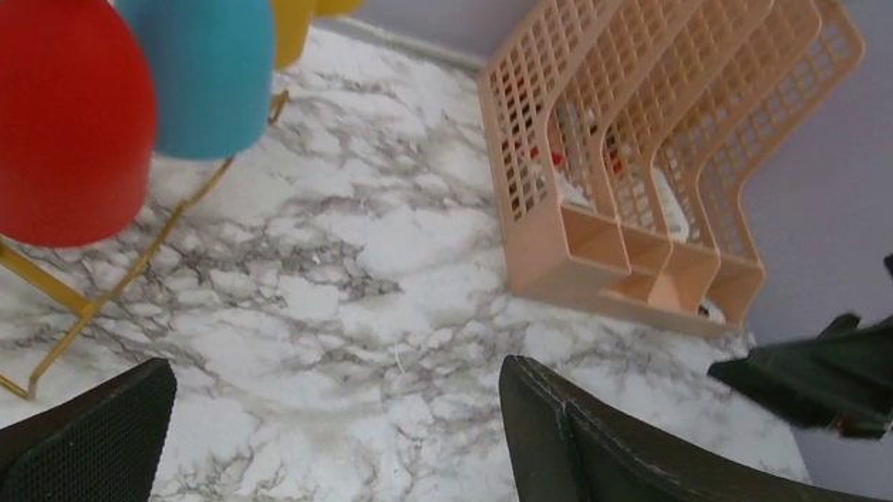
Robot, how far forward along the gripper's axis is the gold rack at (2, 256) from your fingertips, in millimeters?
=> 192 millimeters
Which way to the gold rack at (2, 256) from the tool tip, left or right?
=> left
